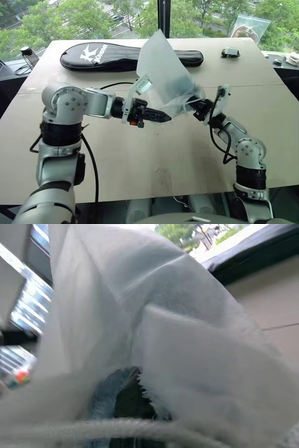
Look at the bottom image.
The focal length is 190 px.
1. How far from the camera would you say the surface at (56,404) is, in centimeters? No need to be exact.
9 cm
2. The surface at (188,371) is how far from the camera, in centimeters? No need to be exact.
7 cm
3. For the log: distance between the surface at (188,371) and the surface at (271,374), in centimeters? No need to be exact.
3 cm
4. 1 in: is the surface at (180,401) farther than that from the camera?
yep
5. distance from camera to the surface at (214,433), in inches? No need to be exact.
2 in
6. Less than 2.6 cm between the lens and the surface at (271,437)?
nope
